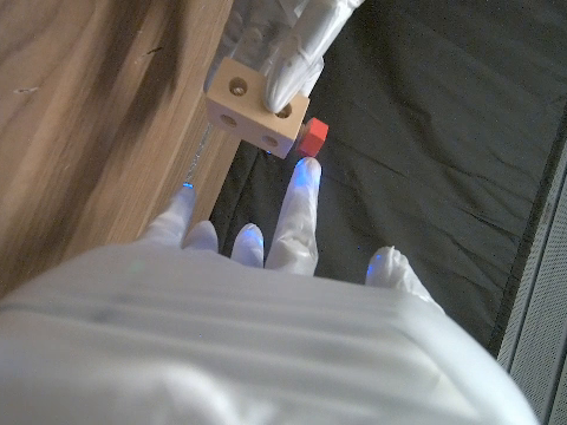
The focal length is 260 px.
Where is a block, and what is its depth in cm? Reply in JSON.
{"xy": [256, 109], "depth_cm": 16.4}
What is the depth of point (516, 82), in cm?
74.0
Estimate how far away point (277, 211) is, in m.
0.665
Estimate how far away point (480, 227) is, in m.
0.701
